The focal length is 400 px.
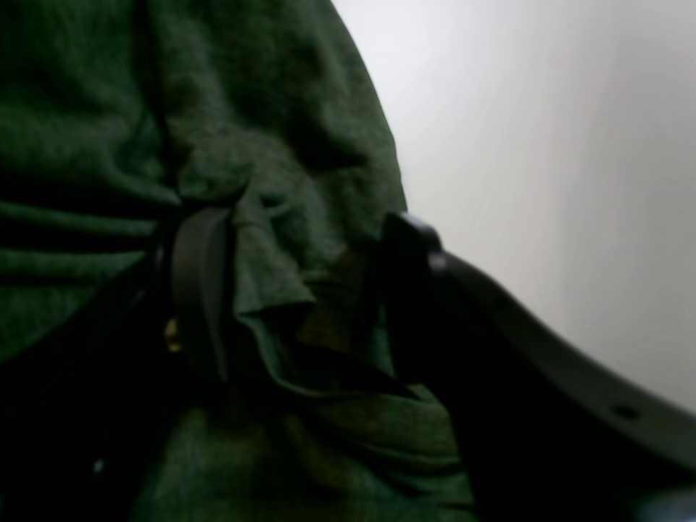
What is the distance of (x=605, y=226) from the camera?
182 mm

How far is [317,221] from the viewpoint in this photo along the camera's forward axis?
0.111m

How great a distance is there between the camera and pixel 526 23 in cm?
16.1

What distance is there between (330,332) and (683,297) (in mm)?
193

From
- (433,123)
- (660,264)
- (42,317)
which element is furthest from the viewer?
(660,264)

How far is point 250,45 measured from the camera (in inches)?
4.12

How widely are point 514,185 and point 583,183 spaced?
39 millimetres

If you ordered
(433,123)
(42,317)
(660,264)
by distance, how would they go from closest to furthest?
(42,317) → (433,123) → (660,264)

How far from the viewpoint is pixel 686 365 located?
208mm

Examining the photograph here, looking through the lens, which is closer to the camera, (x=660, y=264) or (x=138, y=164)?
(x=138, y=164)

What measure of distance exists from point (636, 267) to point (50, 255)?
22.4 centimetres

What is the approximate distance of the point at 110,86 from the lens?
91 millimetres

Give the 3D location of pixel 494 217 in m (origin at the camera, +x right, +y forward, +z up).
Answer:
(0.053, 0.153, 0.016)

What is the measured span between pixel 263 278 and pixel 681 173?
214 mm

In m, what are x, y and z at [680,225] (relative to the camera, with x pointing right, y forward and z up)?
(0.158, 0.206, 0.017)

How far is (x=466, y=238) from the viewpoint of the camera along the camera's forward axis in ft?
0.482

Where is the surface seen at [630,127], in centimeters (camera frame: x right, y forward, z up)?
(12.4, 18.9, 5.9)

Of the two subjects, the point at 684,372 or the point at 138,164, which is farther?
the point at 684,372

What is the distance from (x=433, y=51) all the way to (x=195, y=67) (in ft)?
0.274

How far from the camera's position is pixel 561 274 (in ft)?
0.554

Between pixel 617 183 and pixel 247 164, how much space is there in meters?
0.165

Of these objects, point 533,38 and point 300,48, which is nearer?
point 300,48

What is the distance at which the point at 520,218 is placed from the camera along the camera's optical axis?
15.9 cm
